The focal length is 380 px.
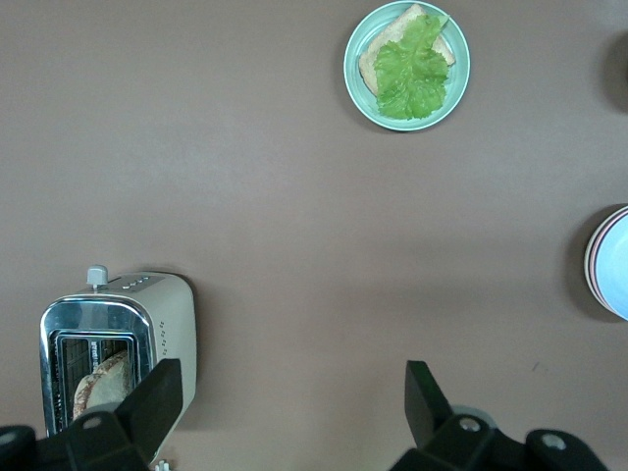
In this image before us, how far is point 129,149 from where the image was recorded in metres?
0.638

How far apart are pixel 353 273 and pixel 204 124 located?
355 mm

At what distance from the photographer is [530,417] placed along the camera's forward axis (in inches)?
26.64

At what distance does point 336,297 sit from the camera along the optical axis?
658 millimetres

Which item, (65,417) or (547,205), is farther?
(547,205)

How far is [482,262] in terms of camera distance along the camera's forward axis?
65.0 cm

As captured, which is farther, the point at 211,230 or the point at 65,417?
the point at 211,230

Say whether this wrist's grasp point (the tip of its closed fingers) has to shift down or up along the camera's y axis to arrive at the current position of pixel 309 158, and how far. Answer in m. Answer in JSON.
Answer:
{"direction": "up", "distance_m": 0.198}

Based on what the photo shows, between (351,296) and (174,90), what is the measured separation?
457 mm

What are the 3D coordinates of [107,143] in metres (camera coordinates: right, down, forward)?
(-0.354, -0.162, 0.638)

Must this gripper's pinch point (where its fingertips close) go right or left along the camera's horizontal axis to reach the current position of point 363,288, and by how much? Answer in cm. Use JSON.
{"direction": "right", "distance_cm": 9.0}

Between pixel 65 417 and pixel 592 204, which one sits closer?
pixel 65 417

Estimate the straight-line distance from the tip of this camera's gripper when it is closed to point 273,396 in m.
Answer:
0.563

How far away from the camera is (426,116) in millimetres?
618

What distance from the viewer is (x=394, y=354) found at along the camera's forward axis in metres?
0.667

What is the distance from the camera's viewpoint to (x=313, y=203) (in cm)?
64.4

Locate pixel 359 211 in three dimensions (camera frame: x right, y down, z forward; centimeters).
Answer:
(7.2, -4.8, 64.4)

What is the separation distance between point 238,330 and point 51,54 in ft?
1.826

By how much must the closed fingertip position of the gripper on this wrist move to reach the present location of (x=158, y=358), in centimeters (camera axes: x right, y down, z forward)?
(-20.4, 9.9, 34.8)

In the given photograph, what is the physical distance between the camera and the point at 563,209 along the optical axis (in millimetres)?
641

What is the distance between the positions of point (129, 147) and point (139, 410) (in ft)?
2.036

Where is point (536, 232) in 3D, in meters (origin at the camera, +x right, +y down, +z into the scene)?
(0.374, -0.013, 0.645)

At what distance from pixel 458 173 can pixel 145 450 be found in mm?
618

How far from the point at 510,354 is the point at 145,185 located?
69.8 centimetres

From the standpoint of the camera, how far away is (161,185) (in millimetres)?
644
